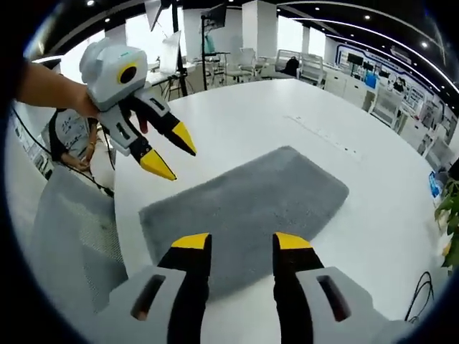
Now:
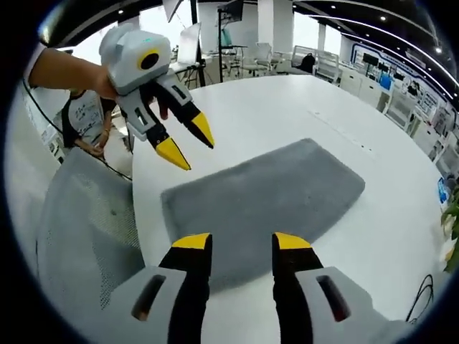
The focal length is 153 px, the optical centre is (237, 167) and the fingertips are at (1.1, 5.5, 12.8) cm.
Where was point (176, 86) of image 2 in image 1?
[154, 98]
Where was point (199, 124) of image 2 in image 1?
[180, 133]
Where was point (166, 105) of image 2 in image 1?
[145, 118]
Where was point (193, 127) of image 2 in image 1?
[174, 137]
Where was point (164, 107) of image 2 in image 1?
[143, 120]
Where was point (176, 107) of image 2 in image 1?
[155, 119]
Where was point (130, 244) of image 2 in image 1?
[116, 258]
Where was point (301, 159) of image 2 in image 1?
[279, 169]
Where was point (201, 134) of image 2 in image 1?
[183, 143]
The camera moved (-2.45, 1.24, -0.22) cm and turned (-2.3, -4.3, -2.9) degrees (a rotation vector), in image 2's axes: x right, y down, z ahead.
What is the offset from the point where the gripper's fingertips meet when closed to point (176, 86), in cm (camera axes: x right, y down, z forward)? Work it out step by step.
Match in image 1: (154, 98)
Lens distortion: too large to triangulate
Depth by eye ≈ 18.0 cm
Right of the camera ≈ -8.7 cm
Down from the camera ≈ -11.5 cm
Offset = (right, down, depth) − fingertips = (-8.7, -11.5, 18.0) − (1.1, 5.5, 12.8) = (-9.8, -17.0, 5.2) cm
Between the fingers? no
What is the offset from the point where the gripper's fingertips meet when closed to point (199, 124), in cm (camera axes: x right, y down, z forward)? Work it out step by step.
Match in image 1: (180, 133)
Lens distortion: too large to triangulate
Depth by eye ≈ 19.4 cm
Right of the camera ≈ -5.1 cm
Down from the camera ≈ -5.8 cm
Offset = (right, down, depth) − fingertips = (-5.1, -5.8, 19.4) − (1.1, 5.5, 12.8) = (-6.2, -11.3, 6.6) cm
Between the fingers? no
